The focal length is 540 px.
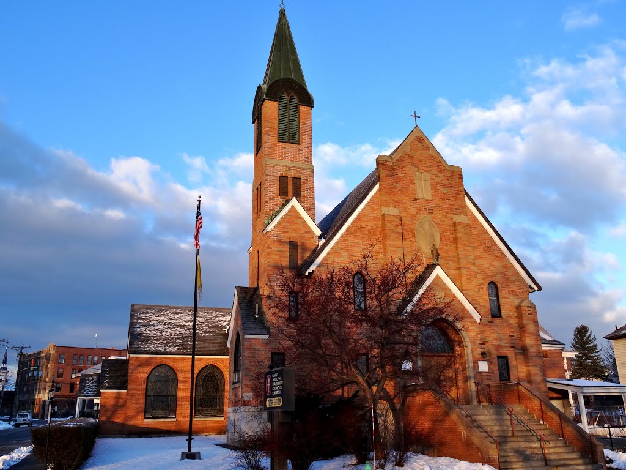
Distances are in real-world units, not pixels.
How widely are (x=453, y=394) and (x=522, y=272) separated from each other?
7.87 metres

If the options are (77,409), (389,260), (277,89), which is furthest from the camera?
(77,409)

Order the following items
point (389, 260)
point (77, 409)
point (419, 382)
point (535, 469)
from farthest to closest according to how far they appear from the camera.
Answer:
1. point (77, 409)
2. point (389, 260)
3. point (419, 382)
4. point (535, 469)

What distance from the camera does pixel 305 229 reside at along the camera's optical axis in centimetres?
2767

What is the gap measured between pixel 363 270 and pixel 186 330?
64.7ft

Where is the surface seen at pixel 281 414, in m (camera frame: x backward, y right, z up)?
(-14.52, -0.84, -4.79)

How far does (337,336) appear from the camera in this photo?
17.7 meters

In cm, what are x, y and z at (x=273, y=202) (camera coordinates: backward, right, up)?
(-2880, -209, 173)

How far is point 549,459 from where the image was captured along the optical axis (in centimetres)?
1806

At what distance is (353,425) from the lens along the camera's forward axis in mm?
17984

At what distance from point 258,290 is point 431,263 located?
28.8ft

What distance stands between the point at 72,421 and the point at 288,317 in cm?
1029

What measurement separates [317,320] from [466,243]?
1181 centimetres

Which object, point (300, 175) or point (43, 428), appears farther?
point (300, 175)

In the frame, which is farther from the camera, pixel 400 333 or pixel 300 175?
pixel 300 175

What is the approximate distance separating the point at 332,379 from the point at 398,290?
5.94 m

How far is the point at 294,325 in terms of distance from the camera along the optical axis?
23.5 m

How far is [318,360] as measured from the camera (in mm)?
18109

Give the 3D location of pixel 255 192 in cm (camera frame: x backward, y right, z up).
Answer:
(-3144, -334, 246)

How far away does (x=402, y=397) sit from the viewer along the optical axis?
21547 millimetres

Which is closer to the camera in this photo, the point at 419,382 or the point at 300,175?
the point at 419,382

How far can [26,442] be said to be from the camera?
35.0 meters

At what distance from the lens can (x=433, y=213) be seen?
27609mm
